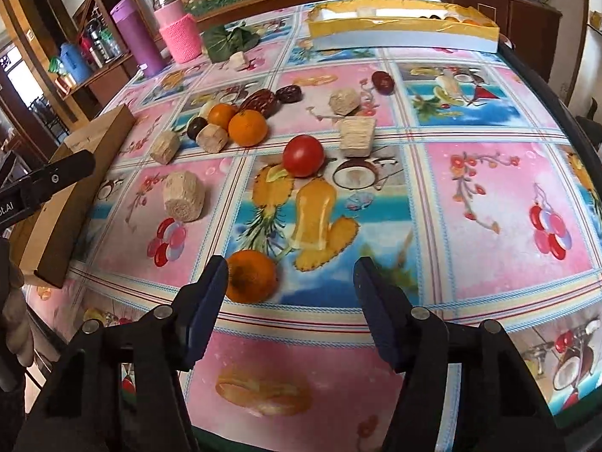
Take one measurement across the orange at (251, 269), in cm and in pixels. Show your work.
Actual size ≈ 3.0 cm
Endpoints: (251, 303), (252, 249)
Size in the image = √((252 − 251)² + (303 − 249)²) = 54 px
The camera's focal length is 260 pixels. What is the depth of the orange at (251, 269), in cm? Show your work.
Distance from the camera = focal length × actual size / size in the image = 260 × 3.0 / 54 = 14.4 cm
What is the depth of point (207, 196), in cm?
21.4
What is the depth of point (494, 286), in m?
0.11
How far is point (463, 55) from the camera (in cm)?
26.6
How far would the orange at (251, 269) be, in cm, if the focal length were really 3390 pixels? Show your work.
Distance from the camera = focal length × actual size / size in the image = 3390 × 3.0 / 54 = 188.3 cm
